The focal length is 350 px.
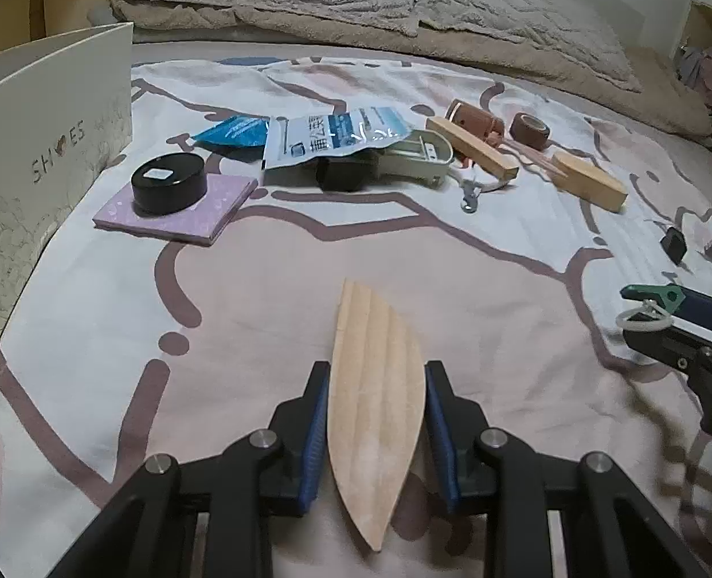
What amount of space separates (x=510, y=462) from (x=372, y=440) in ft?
0.144

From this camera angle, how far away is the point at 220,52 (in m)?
0.494

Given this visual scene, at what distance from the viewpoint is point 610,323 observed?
0.535 ft

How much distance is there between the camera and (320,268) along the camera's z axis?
0.170m

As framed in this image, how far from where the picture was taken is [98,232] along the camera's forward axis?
17.1 centimetres

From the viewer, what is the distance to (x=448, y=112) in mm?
293

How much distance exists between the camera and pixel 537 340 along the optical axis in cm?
15.2

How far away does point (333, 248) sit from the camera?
0.180 m

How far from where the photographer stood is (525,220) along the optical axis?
219 mm

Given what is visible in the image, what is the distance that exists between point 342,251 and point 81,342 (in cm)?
13.8

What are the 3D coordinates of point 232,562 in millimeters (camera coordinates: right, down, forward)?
(-23, 48, 46)

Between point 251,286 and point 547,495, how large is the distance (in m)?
0.142

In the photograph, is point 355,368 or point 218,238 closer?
point 355,368

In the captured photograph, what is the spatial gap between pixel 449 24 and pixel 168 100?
0.625 meters

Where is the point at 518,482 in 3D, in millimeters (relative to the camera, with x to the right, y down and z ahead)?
(34, 41, 60)

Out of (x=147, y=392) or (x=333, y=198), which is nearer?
(x=147, y=392)

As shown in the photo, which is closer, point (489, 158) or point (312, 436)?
point (312, 436)
